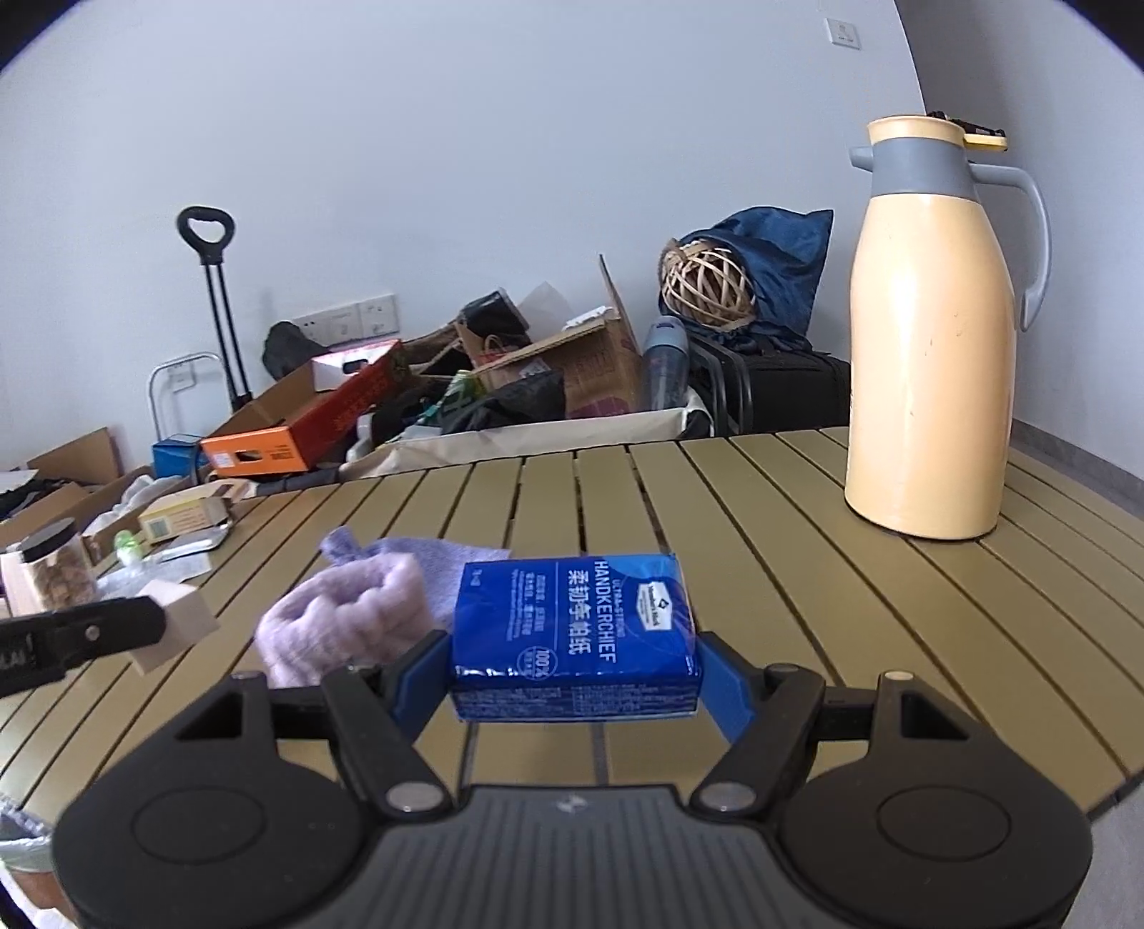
### If the items were listed from top to bottom as they appear in the image, would the blue tissue pack come before the cream jug?
A: no
B: yes
A

### Dragging both straight at the camera, does the blue tissue pack reach it after the cream jug?
A: no
B: yes
A

### If you ran a tape measure from the lens to each object, which of the blue tissue pack or the cream jug would give the larger reading?
A: the cream jug
B: the blue tissue pack
A

### Turn this picture upside down. Is the cream jug then on the right or left of the blue tissue pack?
A: right
B: left
B

### If a robot that mixes up left and right were told to grab the one on the right in this view, which of the blue tissue pack or the cream jug would it grab?
A: the blue tissue pack
B: the cream jug
A

